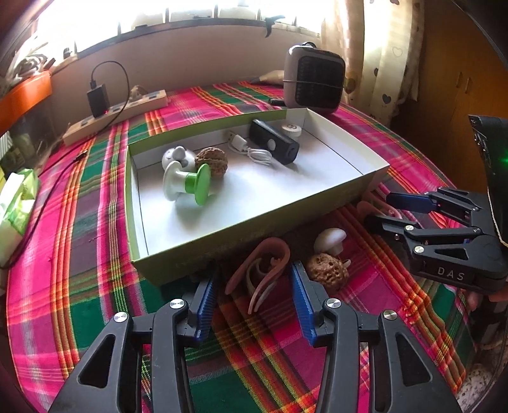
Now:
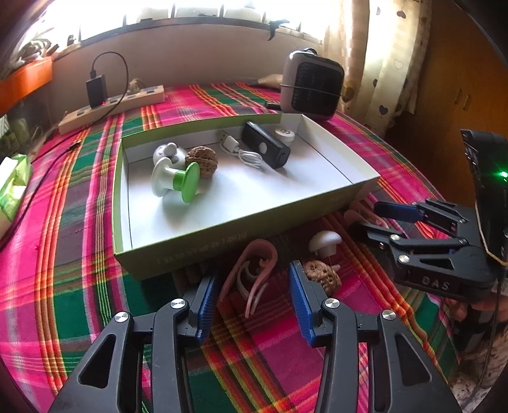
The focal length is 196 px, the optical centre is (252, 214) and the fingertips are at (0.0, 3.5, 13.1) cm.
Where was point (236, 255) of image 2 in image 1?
[246, 255]
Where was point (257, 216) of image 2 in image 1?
[272, 213]
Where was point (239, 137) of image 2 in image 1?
[246, 135]
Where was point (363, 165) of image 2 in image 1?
[372, 156]
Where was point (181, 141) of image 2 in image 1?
[189, 143]
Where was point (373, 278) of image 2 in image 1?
[389, 268]
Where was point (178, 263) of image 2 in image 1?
[196, 265]
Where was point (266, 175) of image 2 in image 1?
[277, 172]
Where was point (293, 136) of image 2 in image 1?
[300, 131]
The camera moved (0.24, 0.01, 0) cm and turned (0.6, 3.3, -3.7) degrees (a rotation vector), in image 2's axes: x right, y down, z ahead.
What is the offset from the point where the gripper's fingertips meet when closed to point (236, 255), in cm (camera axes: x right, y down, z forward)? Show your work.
Same point in image 1: (246, 255)
Lens distortion: small
Without the rotation = (246, 255) rotated by (-0.6, -3.3, 3.7) degrees = (232, 256)
Shift in x = 232 - 236 = -4 px, too small to triangulate
Estimated depth ≈ 13.5 cm
Right of the camera = (x - centre x) * depth / focal length = (236 - 252) * 13.5 / 196 = -1.1 cm
Down from the camera = (y - centre y) * depth / focal length = (255 - 214) * 13.5 / 196 = 2.8 cm
Offset = (right, down, depth) - fingertips = (-1.1, 2.8, 13.5) - (0.0, 3.5, 13.1) = (-1.1, -0.7, 0.4) cm
If I closed now, would that point be between the fingertips? maybe
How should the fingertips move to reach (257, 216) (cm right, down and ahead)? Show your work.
Same point in image 1: (272, 213)
Lens distortion: small
Without the rotation = (272, 213) rotated by (-0.6, -3.3, 3.7) degrees = (261, 216)
Shift in x = 261 - 257 = 4 px, too small to triangulate
Estimated depth ≈ 11.5 cm
Right of the camera = (x - centre x) * depth / focal length = (257 - 252) * 11.5 / 196 = 0.3 cm
Down from the camera = (y - centre y) * depth / focal length = (216 - 214) * 11.5 / 196 = 0.1 cm
Offset = (right, down, depth) - fingertips = (0.3, 0.1, 11.5) - (0.0, 3.5, 13.1) = (0.3, -3.4, -1.6) cm
If I closed now, would that point be between the fingertips? no
